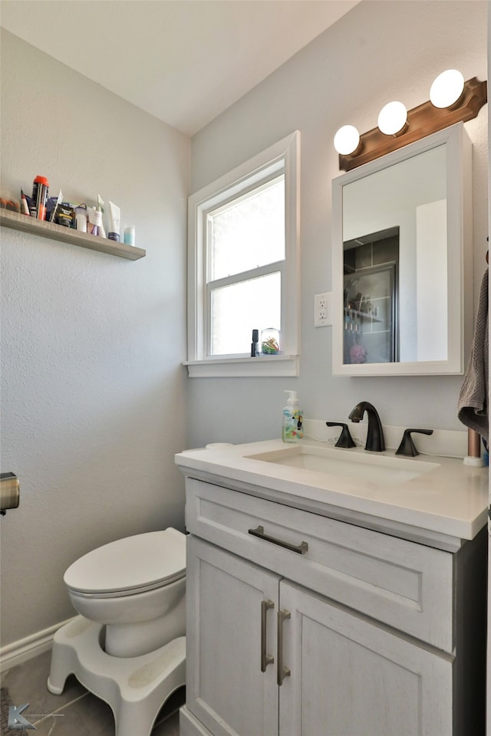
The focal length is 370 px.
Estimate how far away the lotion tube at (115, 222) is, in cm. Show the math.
Opposite edges: (114, 203), (114, 241)
Actual size: about 17.4 cm
Apparent size = 241 - 203 = 38 px
Depth = focal length * actual size / apparent size = 370 * 17.4 / 38 = 169.4 cm
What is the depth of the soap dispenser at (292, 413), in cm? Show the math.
Opposite edges: (292, 390), (292, 442)
Actual size: about 19.5 cm
Apparent size = 442 - 390 = 52 px
Depth = focal length * actual size / apparent size = 370 * 19.5 / 52 = 138.8 cm
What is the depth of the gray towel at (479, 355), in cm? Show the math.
Opposite edges: (487, 269), (485, 443)
Actual size: about 37.9 cm
Apparent size = sqrt((487 - 485)^2 + (443 - 269)^2) = 174 px
Depth = focal length * actual size / apparent size = 370 * 37.9 / 174 = 80.6 cm
